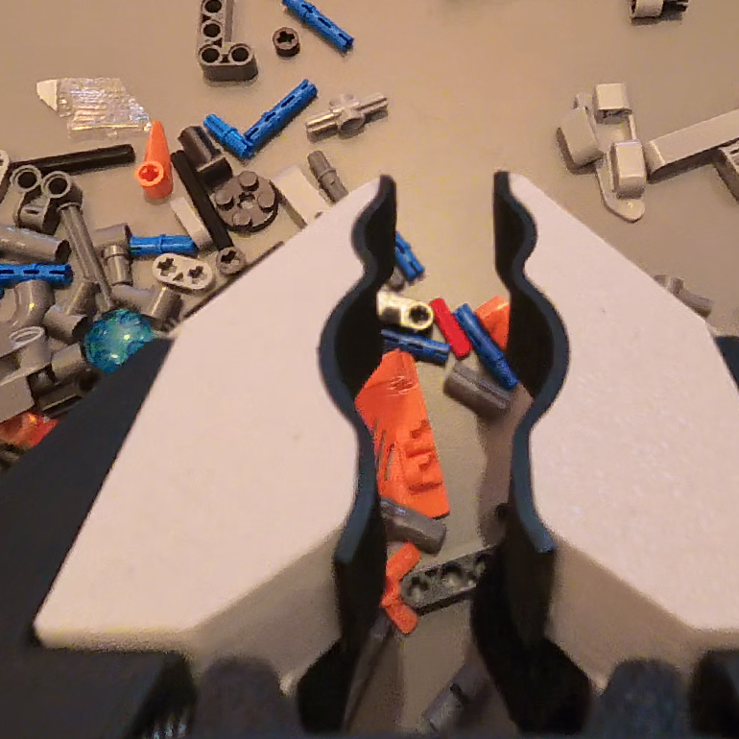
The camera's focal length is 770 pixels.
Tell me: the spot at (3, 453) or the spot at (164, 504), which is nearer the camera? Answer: spot at (164, 504)
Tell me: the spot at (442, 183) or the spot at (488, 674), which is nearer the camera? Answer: spot at (488, 674)
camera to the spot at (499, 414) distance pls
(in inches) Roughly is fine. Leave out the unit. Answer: 8
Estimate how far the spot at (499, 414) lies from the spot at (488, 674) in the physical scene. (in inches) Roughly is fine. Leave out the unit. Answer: 2
